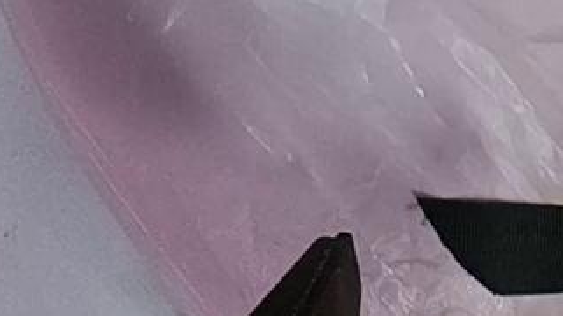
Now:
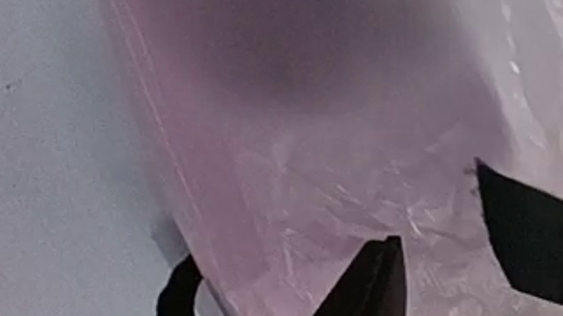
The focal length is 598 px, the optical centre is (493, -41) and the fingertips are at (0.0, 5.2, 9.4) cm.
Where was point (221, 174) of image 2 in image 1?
[208, 256]
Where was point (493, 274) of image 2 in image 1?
[468, 282]
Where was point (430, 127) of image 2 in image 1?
[363, 167]
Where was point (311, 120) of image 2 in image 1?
[258, 187]
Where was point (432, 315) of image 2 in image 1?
out of view
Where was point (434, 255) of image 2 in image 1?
[409, 283]
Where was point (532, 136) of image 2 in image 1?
[456, 148]
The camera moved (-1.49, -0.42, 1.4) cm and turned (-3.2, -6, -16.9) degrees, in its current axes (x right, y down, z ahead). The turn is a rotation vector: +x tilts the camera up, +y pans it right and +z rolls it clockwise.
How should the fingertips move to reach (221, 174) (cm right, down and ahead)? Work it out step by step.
Match in image 1: (208, 256)
Lens distortion: too large to triangulate
Depth by eye ≈ 12.1 cm
Right of the camera ≈ -6.2 cm
Down from the camera ≈ 4.9 cm
From the fingertips = (right, down, depth) − fingertips = (-6.2, 4.9, 12.1) − (0.0, 5.2, 9.4) = (-6.2, -0.3, 2.7) cm
If I closed now, would that point be between the fingertips? no
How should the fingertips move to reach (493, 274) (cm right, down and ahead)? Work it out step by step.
Match in image 1: (468, 282)
Lens distortion: too large to triangulate
Depth by eye ≈ 12.6 cm
Right of the camera ≈ 0.0 cm
Down from the camera ≈ 7.3 cm
From the fingertips = (right, down, depth) − fingertips = (0.0, 7.3, 12.6) − (0.0, 5.2, 9.4) = (0.0, 2.1, 3.2) cm
If I closed now, would that point be between the fingertips? no
